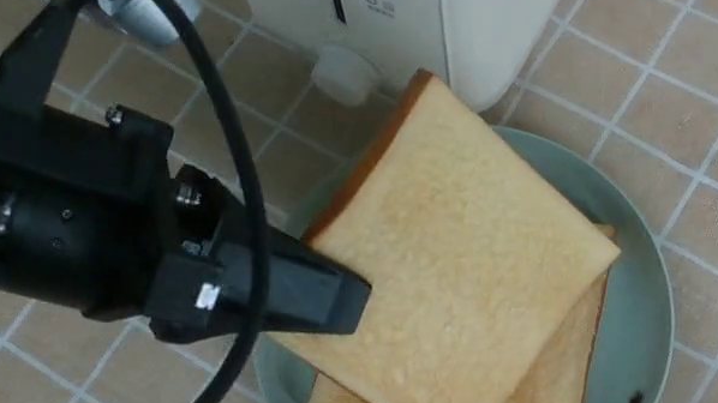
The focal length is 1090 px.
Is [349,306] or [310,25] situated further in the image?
[310,25]

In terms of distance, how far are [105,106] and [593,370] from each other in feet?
0.95

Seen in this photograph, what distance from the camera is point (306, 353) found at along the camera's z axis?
42.6cm

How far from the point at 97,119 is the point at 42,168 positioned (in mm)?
240

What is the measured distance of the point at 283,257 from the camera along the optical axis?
0.39 metres

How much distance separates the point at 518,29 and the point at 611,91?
77 mm

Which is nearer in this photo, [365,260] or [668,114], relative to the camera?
[365,260]

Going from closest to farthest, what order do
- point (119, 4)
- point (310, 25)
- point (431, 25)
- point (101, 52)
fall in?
1. point (119, 4)
2. point (431, 25)
3. point (310, 25)
4. point (101, 52)

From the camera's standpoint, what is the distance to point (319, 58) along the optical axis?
513mm

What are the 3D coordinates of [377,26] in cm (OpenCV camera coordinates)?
(0.8, -7.5, 47.2)

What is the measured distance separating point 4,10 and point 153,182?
1.024 feet

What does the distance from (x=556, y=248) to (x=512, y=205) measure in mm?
28

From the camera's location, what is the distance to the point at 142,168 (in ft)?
1.21

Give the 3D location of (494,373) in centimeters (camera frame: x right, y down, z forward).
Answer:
(5.6, 7.2, 44.7)

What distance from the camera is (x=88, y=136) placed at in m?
0.37

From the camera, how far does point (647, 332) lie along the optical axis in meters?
0.48

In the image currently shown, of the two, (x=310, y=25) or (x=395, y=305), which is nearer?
(x=395, y=305)

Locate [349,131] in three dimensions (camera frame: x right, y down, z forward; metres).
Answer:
(-0.004, -0.036, 0.559)

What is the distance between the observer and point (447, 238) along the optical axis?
437 millimetres

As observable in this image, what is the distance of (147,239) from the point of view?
1.143 feet

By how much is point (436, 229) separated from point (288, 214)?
130 millimetres

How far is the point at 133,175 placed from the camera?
14.41 inches

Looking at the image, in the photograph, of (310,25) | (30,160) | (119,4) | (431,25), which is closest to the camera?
(30,160)
